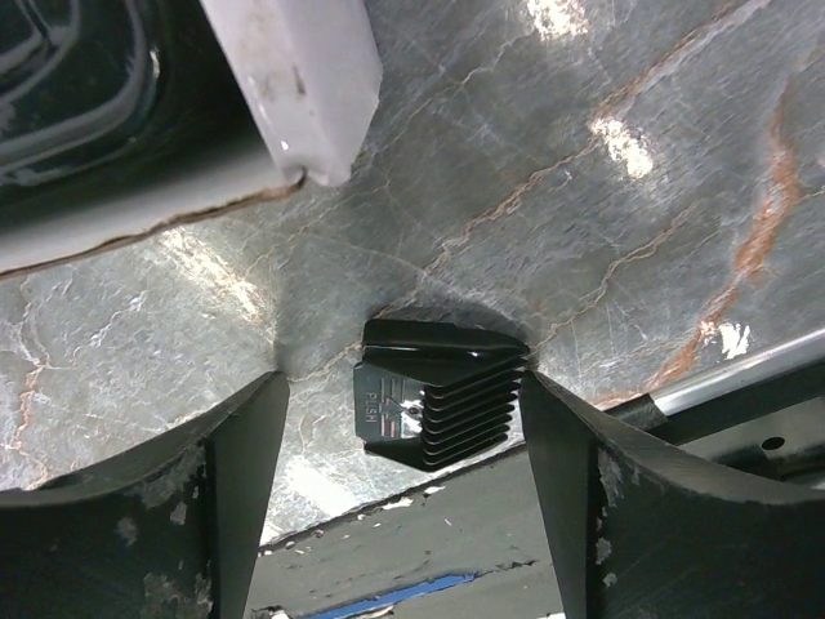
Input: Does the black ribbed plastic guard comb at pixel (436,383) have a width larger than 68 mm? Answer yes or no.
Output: no
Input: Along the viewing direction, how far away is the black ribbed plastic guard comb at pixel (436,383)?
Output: 13.1 cm
